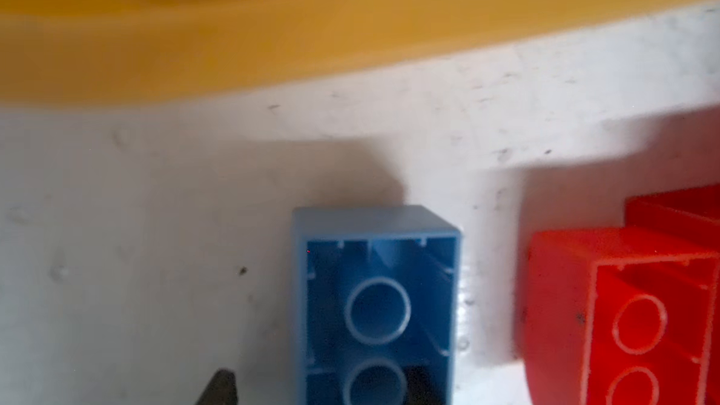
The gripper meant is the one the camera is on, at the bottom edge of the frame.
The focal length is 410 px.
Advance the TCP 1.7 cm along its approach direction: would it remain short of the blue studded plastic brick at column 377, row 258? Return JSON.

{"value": false}

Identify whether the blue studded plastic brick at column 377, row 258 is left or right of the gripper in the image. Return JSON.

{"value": "right"}

